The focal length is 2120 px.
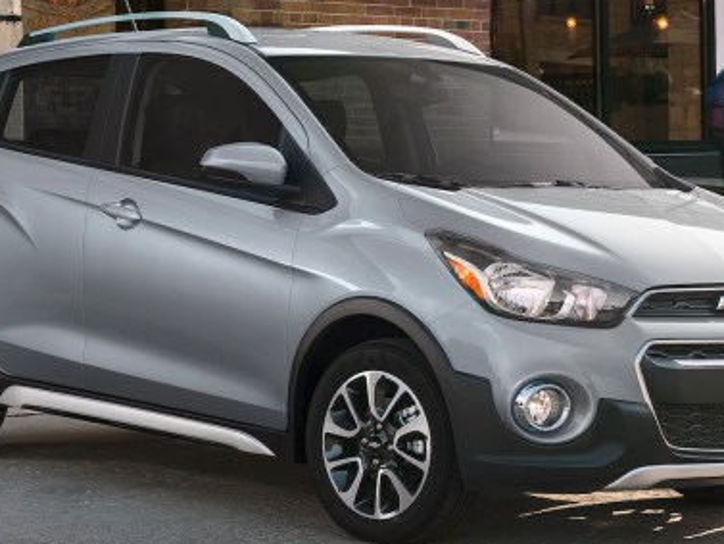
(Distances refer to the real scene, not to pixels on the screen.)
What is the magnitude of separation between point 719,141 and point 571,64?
4.10 meters

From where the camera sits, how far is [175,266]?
24.3 feet

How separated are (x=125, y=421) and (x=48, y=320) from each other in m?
0.57

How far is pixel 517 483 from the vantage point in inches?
253

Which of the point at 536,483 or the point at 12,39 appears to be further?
the point at 12,39

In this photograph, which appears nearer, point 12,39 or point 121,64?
point 121,64

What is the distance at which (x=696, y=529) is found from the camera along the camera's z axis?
7168 millimetres

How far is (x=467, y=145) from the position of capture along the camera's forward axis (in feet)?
24.3

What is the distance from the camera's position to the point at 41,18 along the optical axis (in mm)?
14084

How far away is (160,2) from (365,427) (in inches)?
328

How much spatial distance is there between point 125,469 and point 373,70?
1944 mm

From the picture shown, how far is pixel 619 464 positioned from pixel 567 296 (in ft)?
1.74

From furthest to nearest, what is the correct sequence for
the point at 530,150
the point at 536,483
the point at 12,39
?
the point at 12,39
the point at 530,150
the point at 536,483

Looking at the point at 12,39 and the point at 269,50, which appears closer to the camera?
the point at 269,50

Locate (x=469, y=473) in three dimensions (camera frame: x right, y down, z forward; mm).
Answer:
(329, 615, 6479)

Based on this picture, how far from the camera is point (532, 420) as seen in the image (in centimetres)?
642

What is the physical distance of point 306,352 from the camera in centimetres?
689

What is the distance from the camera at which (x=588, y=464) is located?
6406mm

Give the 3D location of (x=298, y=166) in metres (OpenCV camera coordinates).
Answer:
(-0.21, -0.36, 7.13)

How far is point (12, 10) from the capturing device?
13496 mm

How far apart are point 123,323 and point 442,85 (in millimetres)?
1448

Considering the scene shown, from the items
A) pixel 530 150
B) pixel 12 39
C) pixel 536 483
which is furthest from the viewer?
pixel 12 39

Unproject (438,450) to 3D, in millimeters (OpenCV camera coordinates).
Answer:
(238, 551, 6560)
